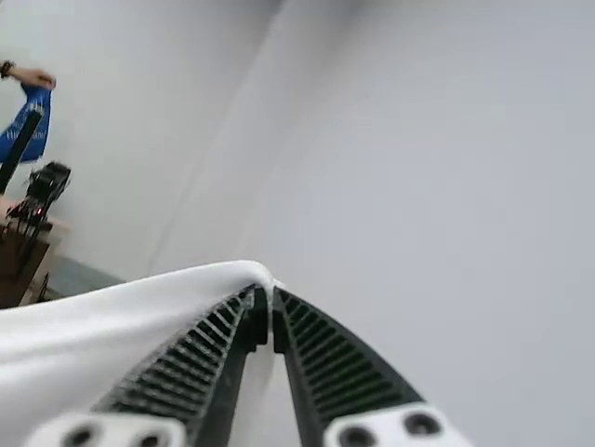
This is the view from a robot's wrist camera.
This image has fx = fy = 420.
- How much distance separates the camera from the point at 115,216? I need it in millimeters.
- roughly 1292mm
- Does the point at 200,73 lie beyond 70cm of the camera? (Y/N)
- Y
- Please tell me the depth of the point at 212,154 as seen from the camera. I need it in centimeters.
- roughly 132.7cm
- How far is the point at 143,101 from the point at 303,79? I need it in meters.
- roughly 0.535m
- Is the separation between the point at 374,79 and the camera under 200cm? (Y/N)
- Y
